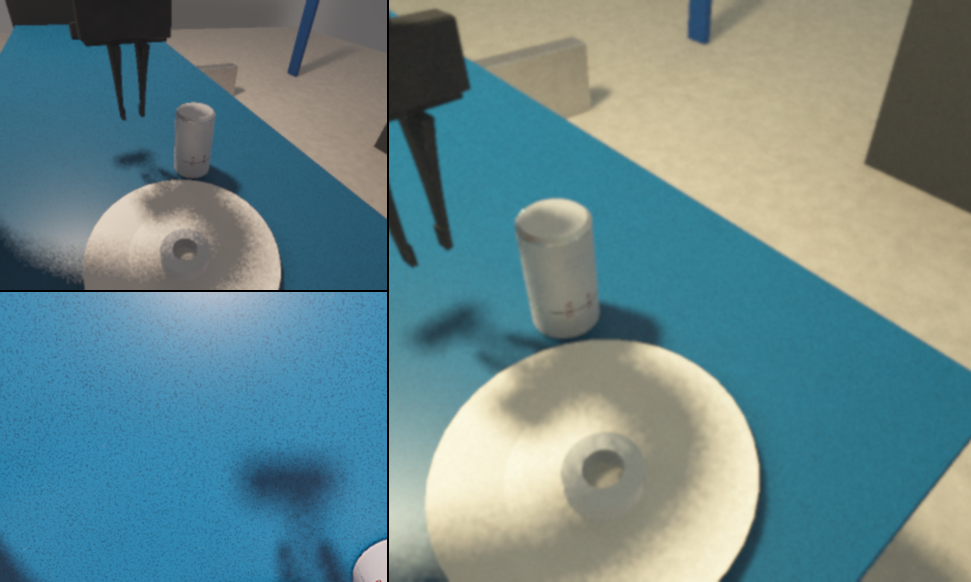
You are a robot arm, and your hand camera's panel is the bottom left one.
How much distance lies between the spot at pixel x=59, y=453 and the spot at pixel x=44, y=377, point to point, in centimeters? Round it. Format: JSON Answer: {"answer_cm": 5}
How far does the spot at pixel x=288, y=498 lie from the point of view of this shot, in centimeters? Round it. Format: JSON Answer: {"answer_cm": 21}
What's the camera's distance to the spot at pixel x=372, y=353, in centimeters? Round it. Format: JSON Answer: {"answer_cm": 18}
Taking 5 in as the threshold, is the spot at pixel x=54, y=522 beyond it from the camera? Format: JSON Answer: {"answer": true}
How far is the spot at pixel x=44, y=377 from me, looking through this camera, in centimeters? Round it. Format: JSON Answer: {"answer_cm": 22}
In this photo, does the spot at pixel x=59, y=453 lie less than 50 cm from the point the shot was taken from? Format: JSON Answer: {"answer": true}
